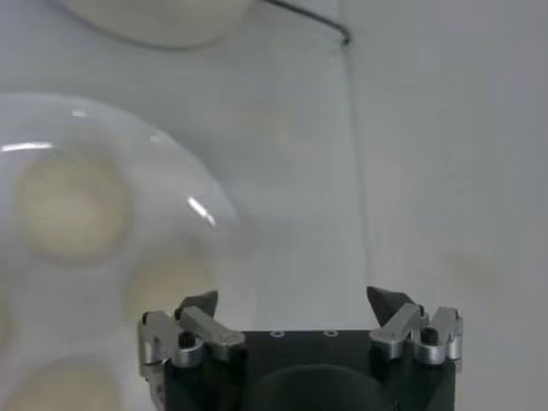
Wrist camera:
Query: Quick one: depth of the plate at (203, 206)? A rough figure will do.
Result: That's 14 inches.
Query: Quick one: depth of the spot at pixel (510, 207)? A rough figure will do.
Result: That's 16 inches.
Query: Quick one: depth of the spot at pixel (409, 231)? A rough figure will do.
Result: That's 19 inches.
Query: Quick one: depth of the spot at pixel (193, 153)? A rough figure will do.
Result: That's 15 inches.
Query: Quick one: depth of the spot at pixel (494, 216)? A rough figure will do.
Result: That's 16 inches.
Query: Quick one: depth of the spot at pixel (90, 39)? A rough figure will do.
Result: That's 13 inches.
